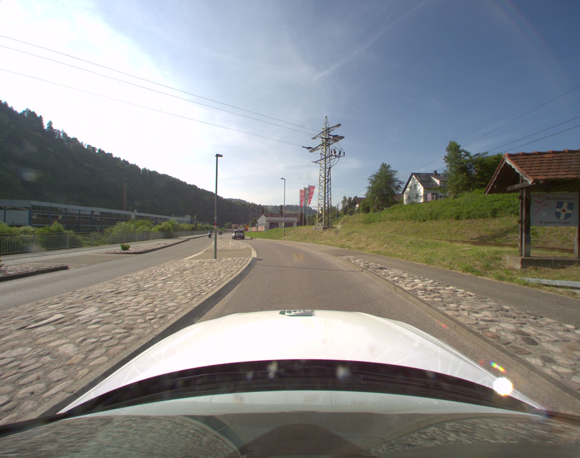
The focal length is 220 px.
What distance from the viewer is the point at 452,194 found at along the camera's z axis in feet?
112

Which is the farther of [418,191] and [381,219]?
[418,191]

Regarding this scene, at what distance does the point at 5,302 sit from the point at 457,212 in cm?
3517

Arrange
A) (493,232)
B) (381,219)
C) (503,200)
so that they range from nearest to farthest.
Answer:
(493,232)
(503,200)
(381,219)

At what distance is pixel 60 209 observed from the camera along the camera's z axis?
2991 inches

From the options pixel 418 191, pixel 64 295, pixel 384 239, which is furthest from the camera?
pixel 418 191

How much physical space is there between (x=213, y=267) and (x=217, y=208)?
3973mm

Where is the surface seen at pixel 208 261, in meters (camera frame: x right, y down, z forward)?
(-3.50, 1.35, 8.84)

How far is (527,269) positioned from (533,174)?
2.38 m

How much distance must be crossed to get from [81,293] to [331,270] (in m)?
6.52

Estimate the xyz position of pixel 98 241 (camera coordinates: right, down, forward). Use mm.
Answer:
(-17272, 1170, 19166)

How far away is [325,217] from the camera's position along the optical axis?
2660 cm

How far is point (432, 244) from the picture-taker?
34.0 ft

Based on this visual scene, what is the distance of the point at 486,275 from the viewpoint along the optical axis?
604 cm

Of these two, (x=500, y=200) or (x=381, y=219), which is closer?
(x=500, y=200)

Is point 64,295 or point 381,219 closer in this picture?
point 64,295

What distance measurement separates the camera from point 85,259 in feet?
38.5

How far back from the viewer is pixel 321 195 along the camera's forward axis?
26.2m

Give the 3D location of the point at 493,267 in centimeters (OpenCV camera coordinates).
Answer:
(575, 113, 625)

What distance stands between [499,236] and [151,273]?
25.5 meters

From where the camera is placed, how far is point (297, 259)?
10286 mm

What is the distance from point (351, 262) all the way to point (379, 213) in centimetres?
5114

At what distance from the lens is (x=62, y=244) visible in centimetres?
1541
